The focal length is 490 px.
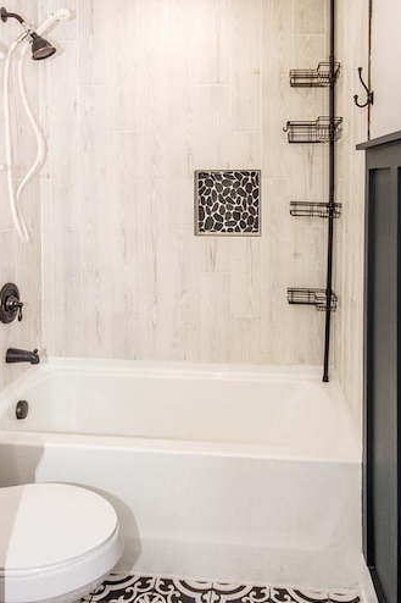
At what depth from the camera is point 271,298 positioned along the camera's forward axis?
2629 mm

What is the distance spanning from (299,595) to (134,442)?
32.3 inches

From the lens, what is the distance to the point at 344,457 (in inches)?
76.8

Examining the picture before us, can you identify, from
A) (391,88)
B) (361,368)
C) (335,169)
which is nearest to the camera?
(391,88)

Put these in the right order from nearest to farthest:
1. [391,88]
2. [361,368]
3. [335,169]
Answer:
1. [391,88]
2. [361,368]
3. [335,169]

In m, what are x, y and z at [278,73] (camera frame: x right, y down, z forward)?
(0.41, -1.19, 2.34)

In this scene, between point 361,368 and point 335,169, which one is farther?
point 335,169

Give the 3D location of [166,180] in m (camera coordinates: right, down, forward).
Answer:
(-0.18, -0.68, 2.58)

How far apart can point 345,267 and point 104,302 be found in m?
1.33

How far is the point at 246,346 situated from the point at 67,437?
102 cm

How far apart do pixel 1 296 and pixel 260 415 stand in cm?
140

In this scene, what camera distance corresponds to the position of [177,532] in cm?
211

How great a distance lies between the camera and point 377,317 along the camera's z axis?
159 centimetres

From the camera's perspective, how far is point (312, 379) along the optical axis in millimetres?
2600

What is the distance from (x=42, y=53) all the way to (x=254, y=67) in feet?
3.55

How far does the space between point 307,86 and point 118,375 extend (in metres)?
1.83

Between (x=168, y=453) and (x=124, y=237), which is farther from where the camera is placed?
(x=124, y=237)

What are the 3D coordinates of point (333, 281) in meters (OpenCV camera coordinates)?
(0.70, -0.13, 2.54)

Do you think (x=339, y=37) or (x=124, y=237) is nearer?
(x=339, y=37)

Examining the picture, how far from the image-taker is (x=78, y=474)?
82.8 inches

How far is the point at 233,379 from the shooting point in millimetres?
2655

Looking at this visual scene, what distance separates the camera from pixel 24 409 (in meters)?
2.50

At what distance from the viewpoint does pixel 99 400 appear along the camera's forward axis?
2788mm
